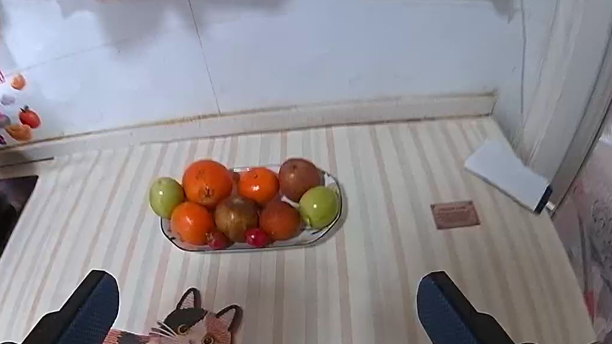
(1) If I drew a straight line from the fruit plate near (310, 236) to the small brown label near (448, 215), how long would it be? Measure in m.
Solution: 0.217 metres
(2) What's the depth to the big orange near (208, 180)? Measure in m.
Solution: 0.529 metres
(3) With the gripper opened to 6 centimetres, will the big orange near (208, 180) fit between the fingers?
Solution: no
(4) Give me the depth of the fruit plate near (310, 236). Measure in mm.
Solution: 513 millimetres
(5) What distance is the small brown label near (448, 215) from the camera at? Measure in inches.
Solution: 20.0 inches
